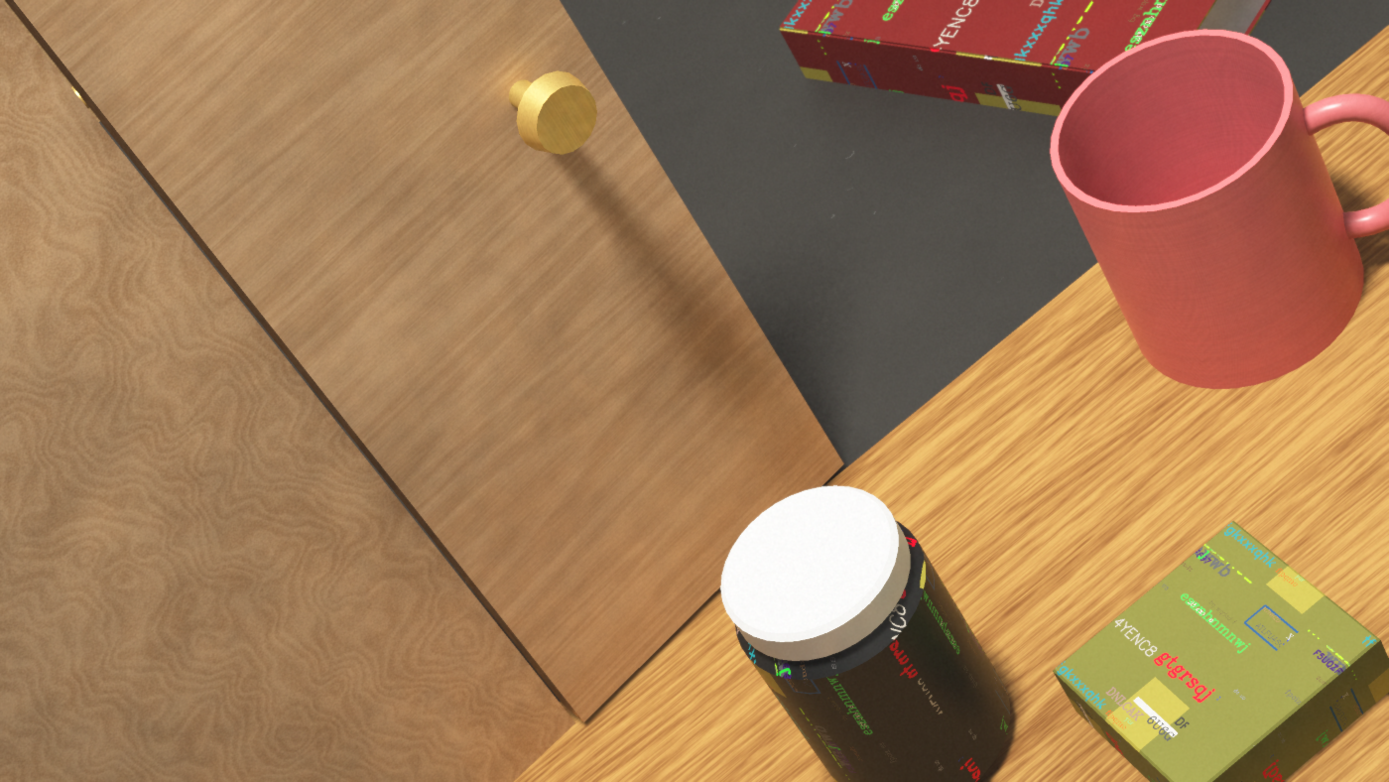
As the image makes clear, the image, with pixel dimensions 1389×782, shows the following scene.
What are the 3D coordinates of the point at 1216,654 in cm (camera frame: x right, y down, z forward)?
(17.6, 8.9, 96.1)

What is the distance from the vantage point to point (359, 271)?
3.121 feet

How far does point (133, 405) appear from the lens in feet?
3.044

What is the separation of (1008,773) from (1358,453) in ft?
0.565

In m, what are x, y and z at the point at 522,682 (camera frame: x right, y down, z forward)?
(-0.065, 0.110, 1.076)

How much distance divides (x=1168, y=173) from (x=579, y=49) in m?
0.260

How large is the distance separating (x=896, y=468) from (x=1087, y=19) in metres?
0.218

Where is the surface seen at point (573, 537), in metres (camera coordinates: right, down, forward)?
(-0.044, 0.054, 1.055)

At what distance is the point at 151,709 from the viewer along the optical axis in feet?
3.223

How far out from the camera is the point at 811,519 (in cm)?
96.3

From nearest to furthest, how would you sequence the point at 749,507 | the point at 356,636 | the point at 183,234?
1. the point at 183,234
2. the point at 356,636
3. the point at 749,507

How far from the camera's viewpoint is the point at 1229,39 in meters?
1.046

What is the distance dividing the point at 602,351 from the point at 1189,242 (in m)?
0.212

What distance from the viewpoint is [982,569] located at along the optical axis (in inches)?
41.92

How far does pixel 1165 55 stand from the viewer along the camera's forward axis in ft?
3.490

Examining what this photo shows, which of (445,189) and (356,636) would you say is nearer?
(445,189)

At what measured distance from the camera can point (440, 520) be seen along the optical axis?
1.014 meters

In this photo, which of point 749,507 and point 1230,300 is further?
point 749,507

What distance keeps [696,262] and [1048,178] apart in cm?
21.3

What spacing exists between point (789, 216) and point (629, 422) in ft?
0.724

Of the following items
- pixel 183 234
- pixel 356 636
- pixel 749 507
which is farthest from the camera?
pixel 749 507

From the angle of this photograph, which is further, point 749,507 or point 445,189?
point 749,507

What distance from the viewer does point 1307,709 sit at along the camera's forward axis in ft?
3.073
